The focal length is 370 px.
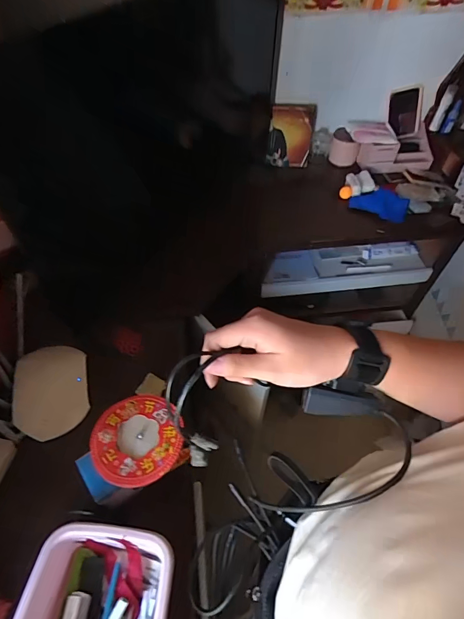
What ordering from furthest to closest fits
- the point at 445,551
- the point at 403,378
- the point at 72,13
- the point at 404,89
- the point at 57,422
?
the point at 404,89, the point at 72,13, the point at 57,422, the point at 403,378, the point at 445,551

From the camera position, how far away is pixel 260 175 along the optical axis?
129.3cm

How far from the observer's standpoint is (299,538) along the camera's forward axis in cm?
40.3

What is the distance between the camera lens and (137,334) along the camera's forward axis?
859 millimetres

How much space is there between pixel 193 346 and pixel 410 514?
26.63 inches

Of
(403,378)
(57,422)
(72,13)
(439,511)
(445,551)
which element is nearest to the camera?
(445,551)

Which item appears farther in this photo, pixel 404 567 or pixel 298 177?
pixel 298 177

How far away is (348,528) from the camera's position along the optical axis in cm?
31.2

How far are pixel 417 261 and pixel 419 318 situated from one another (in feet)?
0.897

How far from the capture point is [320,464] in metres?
0.746

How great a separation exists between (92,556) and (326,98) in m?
1.412

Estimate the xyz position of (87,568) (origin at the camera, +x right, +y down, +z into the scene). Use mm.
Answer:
(-216, 386, 547)

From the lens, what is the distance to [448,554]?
218mm

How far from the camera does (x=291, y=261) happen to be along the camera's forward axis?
50.22 inches

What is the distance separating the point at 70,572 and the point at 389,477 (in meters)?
0.486

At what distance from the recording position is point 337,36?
1.055 m

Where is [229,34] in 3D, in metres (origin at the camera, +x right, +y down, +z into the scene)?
(-0.008, -0.798, 1.065)

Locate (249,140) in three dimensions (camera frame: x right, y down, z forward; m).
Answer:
(0.062, -0.589, 1.278)

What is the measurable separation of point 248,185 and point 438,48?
0.704 m

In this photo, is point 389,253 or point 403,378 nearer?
point 403,378

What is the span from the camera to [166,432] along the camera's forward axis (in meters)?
0.636

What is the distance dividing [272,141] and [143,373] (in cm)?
88.7

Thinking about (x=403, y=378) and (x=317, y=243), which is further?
(x=317, y=243)
